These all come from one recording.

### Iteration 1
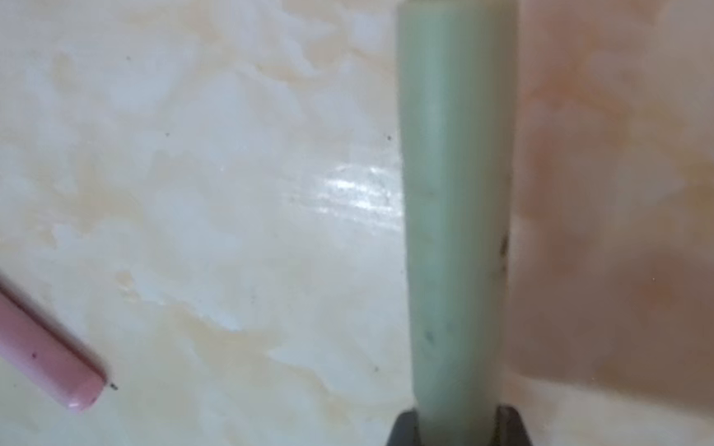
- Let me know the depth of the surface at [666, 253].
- about 3.2 in
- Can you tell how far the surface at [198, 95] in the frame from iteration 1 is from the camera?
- about 4.6 in

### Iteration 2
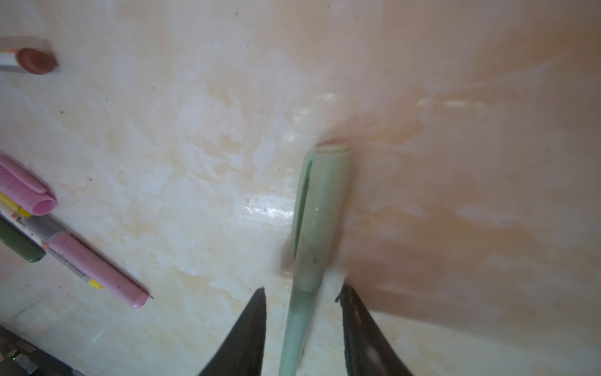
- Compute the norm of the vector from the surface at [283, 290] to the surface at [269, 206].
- about 1.8 in
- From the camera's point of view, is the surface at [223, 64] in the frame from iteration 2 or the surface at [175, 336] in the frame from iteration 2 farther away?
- the surface at [175, 336] in the frame from iteration 2
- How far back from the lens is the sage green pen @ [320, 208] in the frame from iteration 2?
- about 3.0 in

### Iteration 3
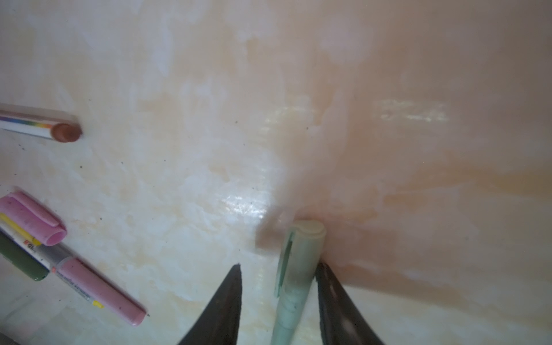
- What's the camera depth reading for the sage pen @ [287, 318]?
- about 4.0 in
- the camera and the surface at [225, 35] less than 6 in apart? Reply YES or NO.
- YES
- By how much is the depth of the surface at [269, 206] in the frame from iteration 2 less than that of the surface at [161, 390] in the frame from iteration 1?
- 3.2 in
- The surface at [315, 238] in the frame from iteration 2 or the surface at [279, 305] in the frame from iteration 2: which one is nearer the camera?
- the surface at [315, 238] in the frame from iteration 2
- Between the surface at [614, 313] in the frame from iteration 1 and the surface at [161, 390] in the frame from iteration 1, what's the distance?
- about 5.1 in
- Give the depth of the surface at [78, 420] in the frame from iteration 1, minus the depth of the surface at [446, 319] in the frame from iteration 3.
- 4.8 in
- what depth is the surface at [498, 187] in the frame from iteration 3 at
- about 2.6 in
